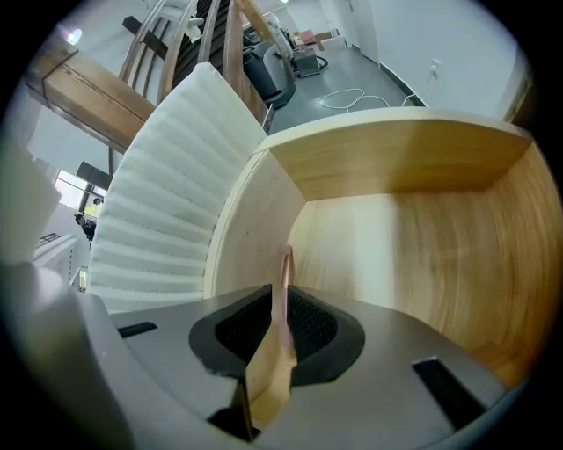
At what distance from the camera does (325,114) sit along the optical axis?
3.015 feet

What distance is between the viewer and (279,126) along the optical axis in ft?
3.688

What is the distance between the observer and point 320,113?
949 mm

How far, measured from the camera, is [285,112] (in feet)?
3.843
